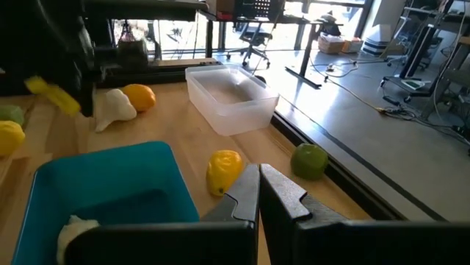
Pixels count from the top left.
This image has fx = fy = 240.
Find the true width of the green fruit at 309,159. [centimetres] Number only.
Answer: 4.8
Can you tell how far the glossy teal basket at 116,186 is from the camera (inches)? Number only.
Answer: 10.8
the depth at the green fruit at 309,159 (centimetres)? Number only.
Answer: 33.4
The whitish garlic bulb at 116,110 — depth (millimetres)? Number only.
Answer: 404
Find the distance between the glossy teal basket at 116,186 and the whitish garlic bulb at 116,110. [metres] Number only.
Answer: 0.178
